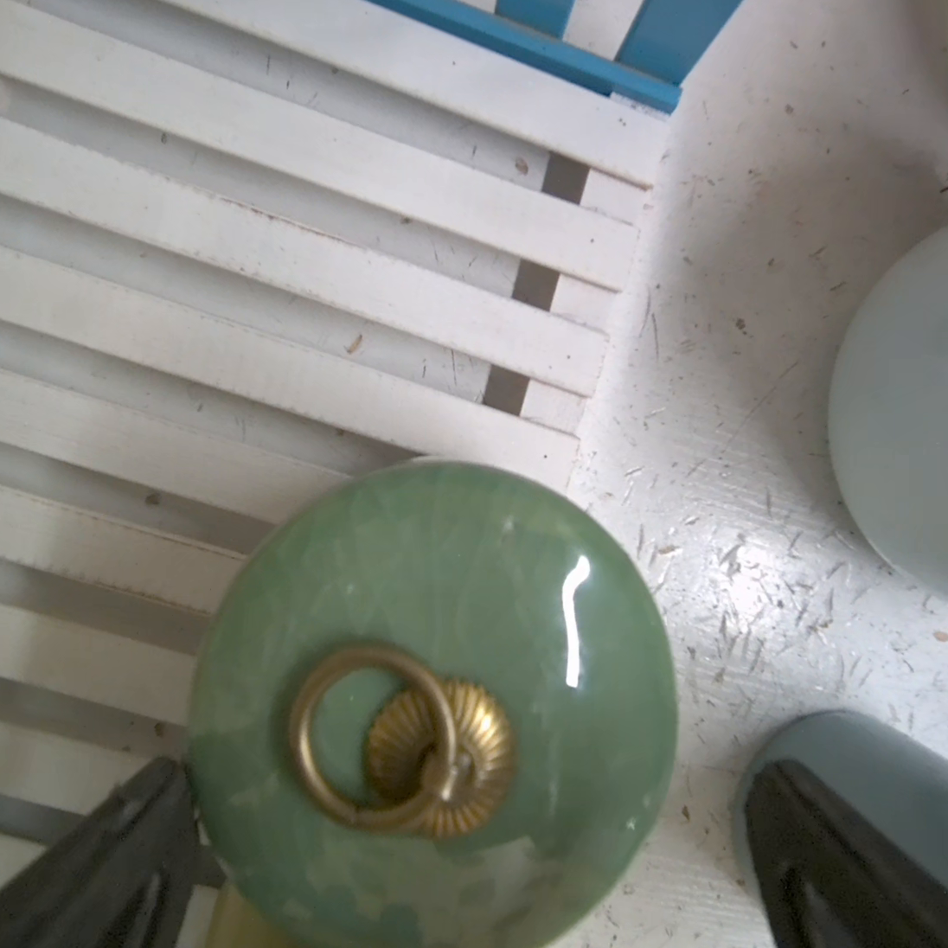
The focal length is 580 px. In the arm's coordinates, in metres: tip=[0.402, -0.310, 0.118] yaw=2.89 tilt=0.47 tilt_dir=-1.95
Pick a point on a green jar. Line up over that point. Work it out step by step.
Green jar: at (442, 560)
Spot straight below the gripper: (479, 786)
Error right in the picture ≈ -0.006 m
Error up in the picture ≈ 0.037 m
Picture right, in the arm's axes = (cos(yaw), sin(yaw)) = (cos(2.89), sin(2.89)) = (-0.969, 0.249)
Picture up, in the arm's axes = (-sin(yaw), cos(yaw)) = (-0.249, -0.969)
Move = error right × picture right + error up × picture up = -0.006 × (-0.969, 0.249) + 0.037 × (-0.249, -0.969) = (-0.003, -0.037) m
Goal = tip + move = (0.402, -0.310) + (-0.003, -0.037) = (0.399, -0.347) m
Length of the move = √((-0.003)² + (-0.037)²) = 0.037 m
Lined up before the move (within 0.02 m)? 0.037 ≥ 0.02, so no
